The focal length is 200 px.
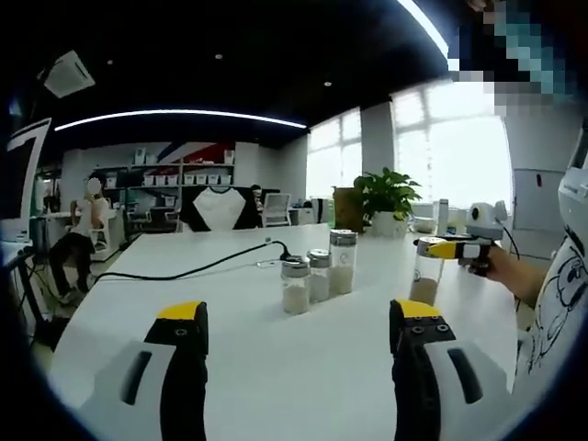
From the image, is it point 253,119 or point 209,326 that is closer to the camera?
point 209,326

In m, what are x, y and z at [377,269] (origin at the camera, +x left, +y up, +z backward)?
(-0.210, -0.140, -0.488)

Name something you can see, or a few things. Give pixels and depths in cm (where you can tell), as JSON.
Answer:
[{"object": "seasoning bottle", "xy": [427, 276], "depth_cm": 26.6}, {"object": "white table", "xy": [276, 367], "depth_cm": 16.9}, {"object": "potted plant", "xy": [386, 197], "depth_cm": 94.3}, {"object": "black cable", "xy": [197, 269]}]

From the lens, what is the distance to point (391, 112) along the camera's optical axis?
2427 mm

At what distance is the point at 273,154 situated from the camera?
548.1 centimetres

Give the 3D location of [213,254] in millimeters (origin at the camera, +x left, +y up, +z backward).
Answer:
(282, -119, -576)

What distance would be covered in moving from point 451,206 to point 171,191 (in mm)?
5587

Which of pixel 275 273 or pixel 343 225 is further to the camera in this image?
pixel 343 225

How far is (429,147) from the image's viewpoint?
204.8 centimetres

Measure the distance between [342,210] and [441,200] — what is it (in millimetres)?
647

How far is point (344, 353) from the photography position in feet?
0.633

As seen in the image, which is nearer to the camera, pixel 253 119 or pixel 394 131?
pixel 394 131

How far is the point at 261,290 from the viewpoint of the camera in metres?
0.367

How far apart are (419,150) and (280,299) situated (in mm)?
2730

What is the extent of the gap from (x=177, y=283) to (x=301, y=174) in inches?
176.16

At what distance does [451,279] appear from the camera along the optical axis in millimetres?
364

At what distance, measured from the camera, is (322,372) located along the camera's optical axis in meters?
0.162

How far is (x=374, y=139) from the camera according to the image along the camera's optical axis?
9.148 feet
